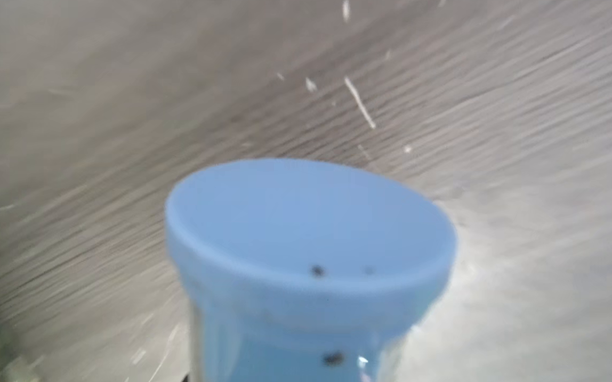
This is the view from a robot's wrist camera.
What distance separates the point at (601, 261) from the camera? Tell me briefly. Close to 12.7 cm.
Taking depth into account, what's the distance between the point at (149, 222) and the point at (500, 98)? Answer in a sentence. My estimate is 13.1 cm.
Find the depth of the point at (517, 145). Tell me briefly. About 11.7 cm from the camera.
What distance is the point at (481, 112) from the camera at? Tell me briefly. Roughly 11.5 cm from the viewpoint.
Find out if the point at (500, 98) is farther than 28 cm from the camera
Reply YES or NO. NO
